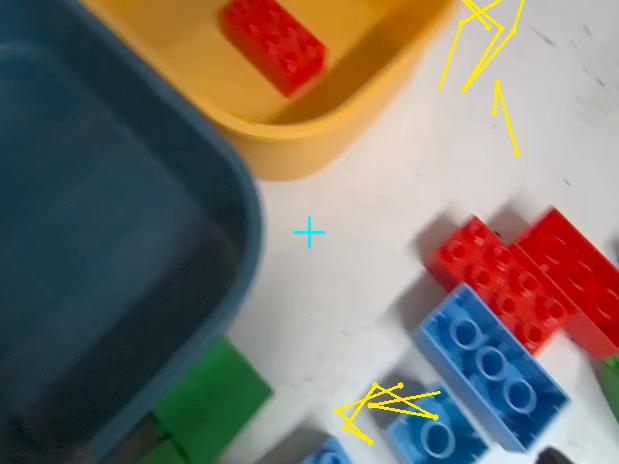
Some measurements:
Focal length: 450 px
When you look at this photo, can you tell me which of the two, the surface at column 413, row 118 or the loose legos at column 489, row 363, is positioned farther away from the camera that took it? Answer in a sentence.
The surface at column 413, row 118 is more distant.
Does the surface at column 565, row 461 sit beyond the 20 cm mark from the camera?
Nope.
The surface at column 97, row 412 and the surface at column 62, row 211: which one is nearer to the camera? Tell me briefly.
Going with the surface at column 97, row 412.
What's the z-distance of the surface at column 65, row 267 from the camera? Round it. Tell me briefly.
Close to 23 cm.
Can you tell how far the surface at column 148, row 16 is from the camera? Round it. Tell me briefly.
About 29 cm from the camera.
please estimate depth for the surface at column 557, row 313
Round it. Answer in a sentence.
Its depth is about 21 cm.
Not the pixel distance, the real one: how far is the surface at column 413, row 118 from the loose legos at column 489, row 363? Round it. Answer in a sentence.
That's roughly 14 cm.
